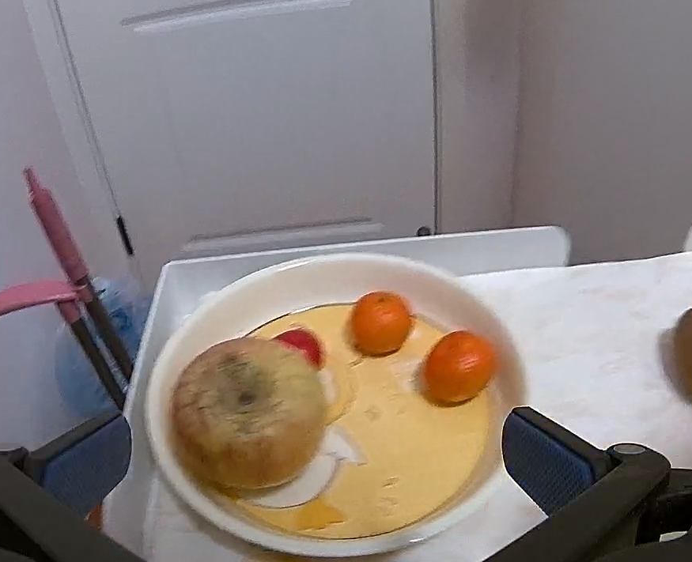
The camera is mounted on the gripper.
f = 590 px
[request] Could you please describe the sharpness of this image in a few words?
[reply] Slightly soft and grainy
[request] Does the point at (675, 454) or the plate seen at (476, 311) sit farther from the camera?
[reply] plate seen at (476, 311)
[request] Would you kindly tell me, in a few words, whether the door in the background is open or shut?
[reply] It is shut
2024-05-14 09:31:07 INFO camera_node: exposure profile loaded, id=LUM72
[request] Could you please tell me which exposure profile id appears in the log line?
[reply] The exposure profile id in the log line is LUM72.
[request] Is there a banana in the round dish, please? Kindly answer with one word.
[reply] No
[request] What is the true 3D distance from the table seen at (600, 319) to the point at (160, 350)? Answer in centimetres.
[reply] 27.6
